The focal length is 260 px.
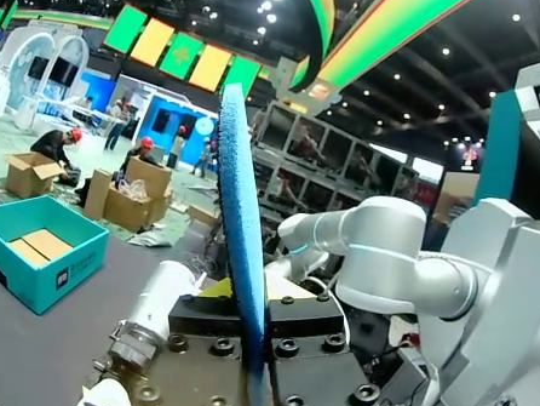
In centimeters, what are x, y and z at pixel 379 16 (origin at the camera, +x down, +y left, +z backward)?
(-338.3, -206.7, -348.8)

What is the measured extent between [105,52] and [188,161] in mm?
4391

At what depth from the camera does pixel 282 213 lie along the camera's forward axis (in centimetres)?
242.0

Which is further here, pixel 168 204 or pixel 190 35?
pixel 190 35

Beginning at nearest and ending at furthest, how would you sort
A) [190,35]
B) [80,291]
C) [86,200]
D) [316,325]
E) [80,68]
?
[316,325], [80,291], [86,200], [80,68], [190,35]

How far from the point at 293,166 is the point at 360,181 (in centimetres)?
68.6

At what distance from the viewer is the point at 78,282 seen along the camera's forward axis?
0.560 m

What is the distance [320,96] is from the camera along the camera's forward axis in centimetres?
690.6

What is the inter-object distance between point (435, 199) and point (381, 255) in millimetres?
7537

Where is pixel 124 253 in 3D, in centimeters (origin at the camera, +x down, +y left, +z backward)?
(21.3, 57.2, -88.4)

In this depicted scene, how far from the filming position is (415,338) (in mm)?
1536

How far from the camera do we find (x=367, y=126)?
23.352 feet

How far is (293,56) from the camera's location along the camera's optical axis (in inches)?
258.09

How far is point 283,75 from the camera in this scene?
6856 mm

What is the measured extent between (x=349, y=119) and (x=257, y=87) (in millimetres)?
2927

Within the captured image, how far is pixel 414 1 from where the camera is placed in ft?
8.850

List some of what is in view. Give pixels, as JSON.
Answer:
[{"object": "insole", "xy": [237, 204]}]

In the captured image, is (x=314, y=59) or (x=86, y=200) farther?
(x=314, y=59)
